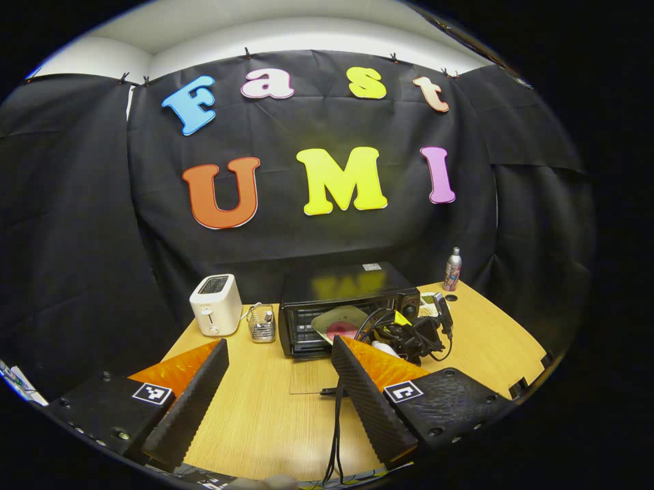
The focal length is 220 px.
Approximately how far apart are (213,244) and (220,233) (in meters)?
0.057

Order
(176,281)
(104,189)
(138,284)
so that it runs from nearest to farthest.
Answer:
(104,189)
(138,284)
(176,281)

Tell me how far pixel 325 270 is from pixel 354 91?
2.653 feet

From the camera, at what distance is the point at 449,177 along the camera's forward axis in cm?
81.7

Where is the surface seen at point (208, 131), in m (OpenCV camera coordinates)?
(-0.417, -0.497, 0.624)

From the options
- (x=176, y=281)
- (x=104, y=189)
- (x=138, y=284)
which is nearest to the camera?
(x=104, y=189)

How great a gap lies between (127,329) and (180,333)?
0.971ft

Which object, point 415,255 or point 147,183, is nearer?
point 147,183

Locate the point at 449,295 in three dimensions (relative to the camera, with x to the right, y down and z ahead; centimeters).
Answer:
(45.4, 19.7, 68.2)

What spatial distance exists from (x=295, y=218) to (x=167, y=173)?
536 mm

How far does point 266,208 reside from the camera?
725mm

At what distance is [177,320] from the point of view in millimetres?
735

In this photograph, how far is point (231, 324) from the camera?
529mm

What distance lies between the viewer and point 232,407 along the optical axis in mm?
289

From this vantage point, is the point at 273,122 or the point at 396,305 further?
the point at 273,122

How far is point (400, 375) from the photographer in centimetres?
8.8

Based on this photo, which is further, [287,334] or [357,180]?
[357,180]

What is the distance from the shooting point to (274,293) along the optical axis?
0.788m

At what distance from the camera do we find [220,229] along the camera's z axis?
707mm

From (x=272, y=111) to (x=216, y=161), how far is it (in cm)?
30.1

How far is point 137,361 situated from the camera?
45.8 centimetres

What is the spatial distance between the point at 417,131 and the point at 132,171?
119.9cm

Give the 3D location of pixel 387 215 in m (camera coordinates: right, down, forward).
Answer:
(0.233, -0.126, 0.803)
